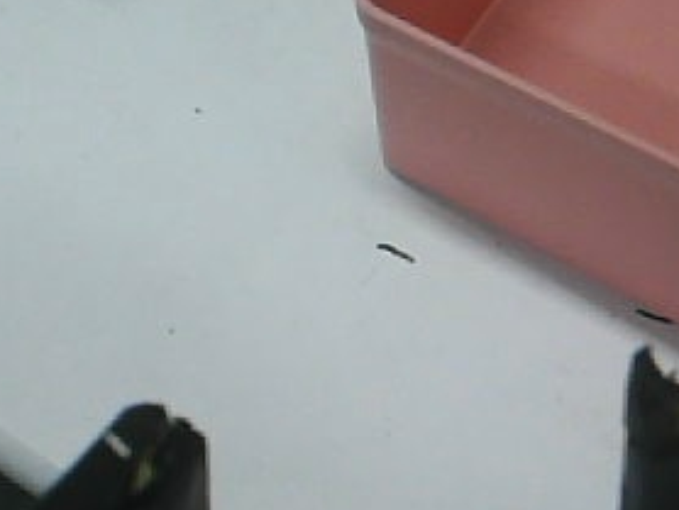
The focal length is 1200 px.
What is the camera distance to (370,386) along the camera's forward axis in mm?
427

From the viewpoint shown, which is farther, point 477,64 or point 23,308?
point 23,308

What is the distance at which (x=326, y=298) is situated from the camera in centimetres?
44.4

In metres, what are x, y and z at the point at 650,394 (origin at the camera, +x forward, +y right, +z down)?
(0.110, 0.028, 0.013)

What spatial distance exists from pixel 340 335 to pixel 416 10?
0.400ft

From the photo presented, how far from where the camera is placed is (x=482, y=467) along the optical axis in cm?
41.3

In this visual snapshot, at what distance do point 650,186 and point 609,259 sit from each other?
0.193 feet

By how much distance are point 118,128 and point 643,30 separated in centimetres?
22.1

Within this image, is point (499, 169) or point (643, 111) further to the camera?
point (643, 111)

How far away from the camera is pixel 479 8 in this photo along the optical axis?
49.4 cm

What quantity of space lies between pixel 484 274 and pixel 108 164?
15.2 cm

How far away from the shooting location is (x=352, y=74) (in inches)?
19.44

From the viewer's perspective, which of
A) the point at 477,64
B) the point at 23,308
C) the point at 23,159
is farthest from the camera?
the point at 23,159

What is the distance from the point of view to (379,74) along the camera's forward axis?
411mm

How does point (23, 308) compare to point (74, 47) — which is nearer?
point (23, 308)

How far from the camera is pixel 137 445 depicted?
10.3 centimetres

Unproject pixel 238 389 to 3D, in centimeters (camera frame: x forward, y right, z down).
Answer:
(42.6, -3.5, 4.6)

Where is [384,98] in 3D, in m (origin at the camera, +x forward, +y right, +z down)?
(0.422, 0.016, -0.055)

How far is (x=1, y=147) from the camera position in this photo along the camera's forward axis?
47.5cm

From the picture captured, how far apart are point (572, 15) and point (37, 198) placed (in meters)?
0.23

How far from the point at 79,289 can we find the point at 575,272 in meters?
0.18

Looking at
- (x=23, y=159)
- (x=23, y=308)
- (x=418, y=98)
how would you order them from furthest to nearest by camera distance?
1. (x=23, y=159)
2. (x=23, y=308)
3. (x=418, y=98)

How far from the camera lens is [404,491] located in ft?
1.34
